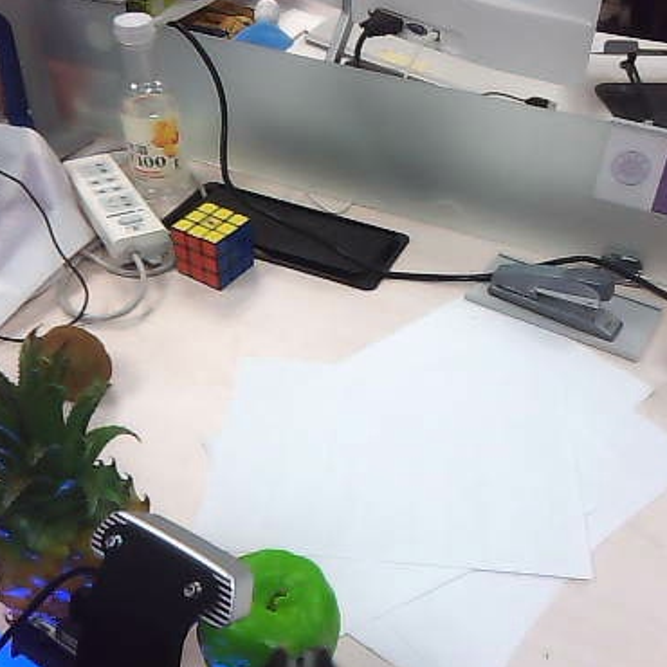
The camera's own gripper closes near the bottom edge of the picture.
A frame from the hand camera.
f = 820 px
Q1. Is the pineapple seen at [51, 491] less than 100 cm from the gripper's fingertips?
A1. yes

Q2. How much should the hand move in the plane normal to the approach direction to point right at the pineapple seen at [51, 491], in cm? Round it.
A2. left: 18 cm and down: 23 cm

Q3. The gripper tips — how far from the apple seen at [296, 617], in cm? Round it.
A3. 37 cm

